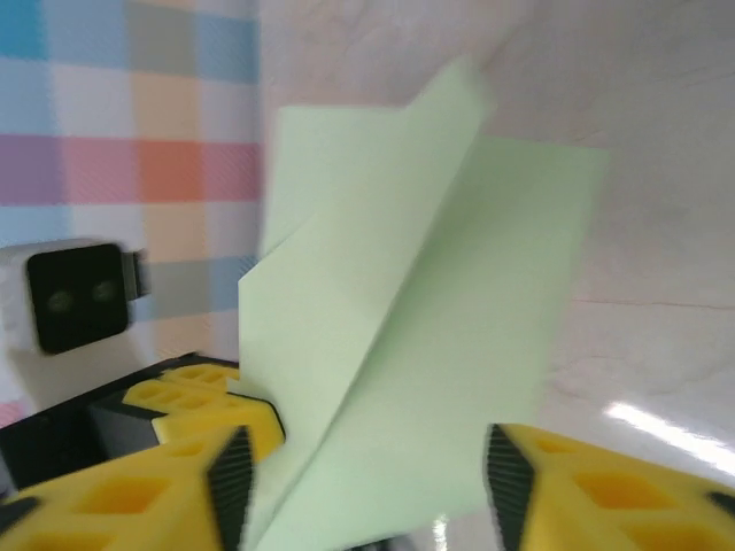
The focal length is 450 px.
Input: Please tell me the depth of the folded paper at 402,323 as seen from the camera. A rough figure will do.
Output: 137 millimeters
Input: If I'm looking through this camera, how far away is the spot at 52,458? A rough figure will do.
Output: 161 millimeters
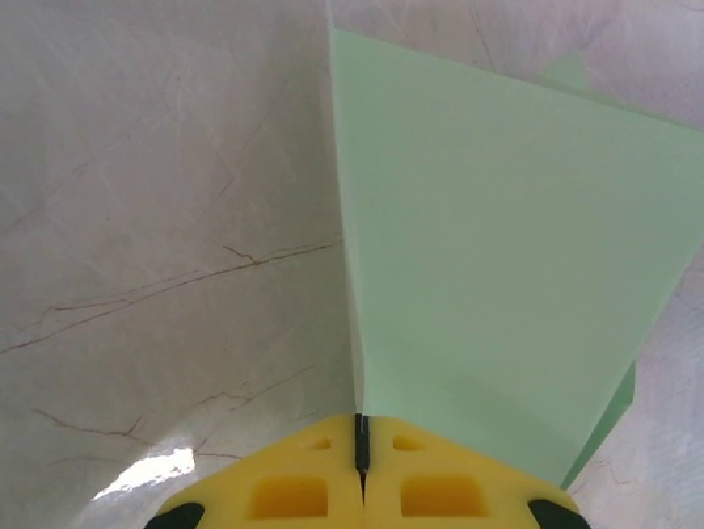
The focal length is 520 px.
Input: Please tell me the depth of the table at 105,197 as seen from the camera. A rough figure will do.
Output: 88 millimeters
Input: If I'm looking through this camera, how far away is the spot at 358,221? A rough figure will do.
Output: 120 millimeters
